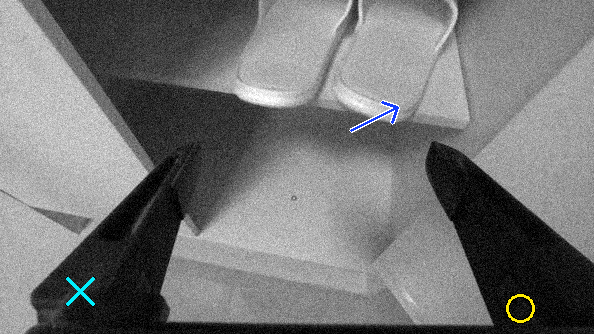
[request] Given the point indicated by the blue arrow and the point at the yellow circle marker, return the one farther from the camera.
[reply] the point indicated by the blue arrow
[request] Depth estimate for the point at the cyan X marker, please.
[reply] 6.2 cm
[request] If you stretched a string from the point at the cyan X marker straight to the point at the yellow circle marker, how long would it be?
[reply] 10.1 cm
